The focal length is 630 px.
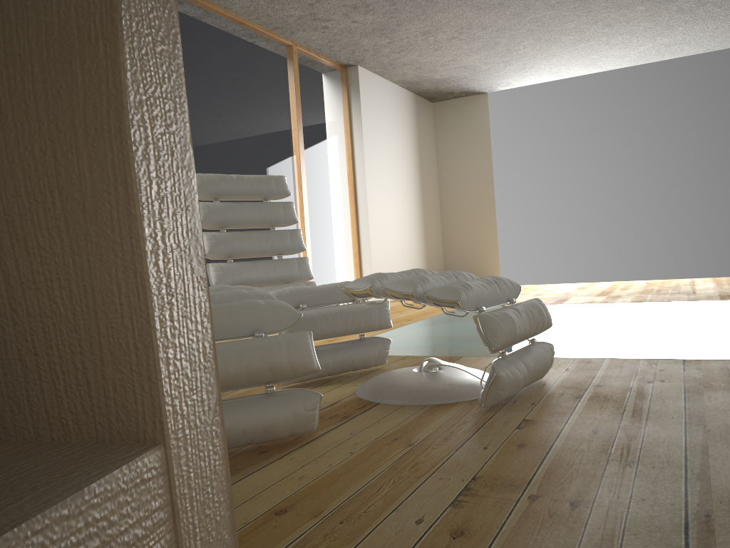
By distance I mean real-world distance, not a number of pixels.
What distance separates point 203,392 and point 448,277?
2065 mm

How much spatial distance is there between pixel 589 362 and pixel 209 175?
196cm

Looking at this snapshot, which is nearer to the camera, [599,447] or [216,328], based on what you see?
[599,447]

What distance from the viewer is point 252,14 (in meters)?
4.96

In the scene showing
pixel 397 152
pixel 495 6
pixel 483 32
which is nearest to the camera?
pixel 495 6

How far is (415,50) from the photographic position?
6.11 meters

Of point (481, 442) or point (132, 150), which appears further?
point (481, 442)

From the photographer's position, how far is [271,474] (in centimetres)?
150

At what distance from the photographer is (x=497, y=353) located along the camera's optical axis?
2980mm

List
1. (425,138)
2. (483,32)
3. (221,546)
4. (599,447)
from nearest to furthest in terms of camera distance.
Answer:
(221,546), (599,447), (483,32), (425,138)

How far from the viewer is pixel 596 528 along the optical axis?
1107 millimetres

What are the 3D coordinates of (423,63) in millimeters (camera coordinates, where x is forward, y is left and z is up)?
(6542, -602, 1985)

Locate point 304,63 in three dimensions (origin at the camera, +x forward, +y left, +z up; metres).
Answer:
(5.81, 0.56, 1.76)

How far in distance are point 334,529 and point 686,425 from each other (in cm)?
103

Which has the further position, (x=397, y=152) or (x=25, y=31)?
(x=397, y=152)

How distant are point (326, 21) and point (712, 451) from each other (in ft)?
15.0

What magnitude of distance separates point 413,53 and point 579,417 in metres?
5.04

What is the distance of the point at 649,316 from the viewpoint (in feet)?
13.0

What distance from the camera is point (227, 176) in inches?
125

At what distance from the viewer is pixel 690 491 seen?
1.23m

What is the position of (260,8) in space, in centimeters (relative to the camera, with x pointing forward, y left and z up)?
(485, 80, 189)

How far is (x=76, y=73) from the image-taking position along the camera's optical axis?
24cm

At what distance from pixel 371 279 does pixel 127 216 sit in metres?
1.96
